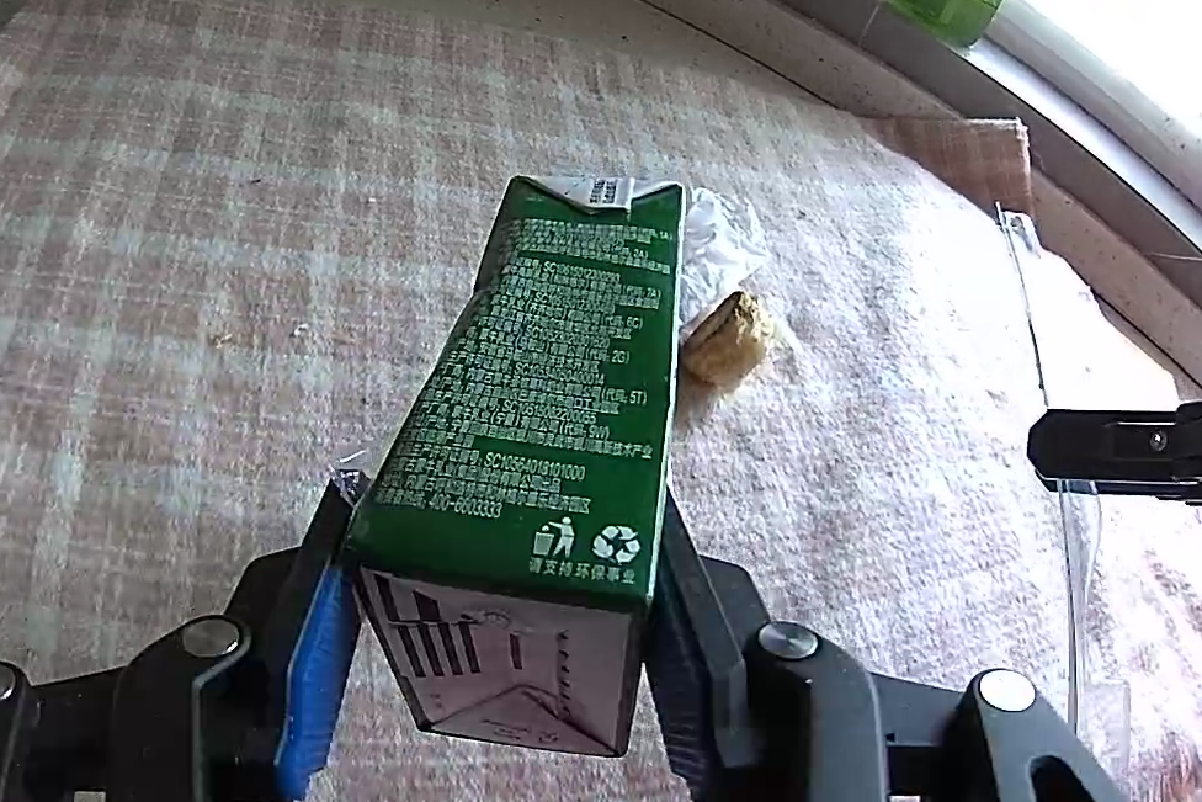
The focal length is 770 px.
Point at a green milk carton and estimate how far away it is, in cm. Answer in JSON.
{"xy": [506, 529], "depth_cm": 9.2}
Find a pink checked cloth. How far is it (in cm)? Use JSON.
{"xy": [179, 263], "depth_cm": 26.6}
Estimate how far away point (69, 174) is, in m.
0.28
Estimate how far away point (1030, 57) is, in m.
0.50
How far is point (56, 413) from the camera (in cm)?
21.5
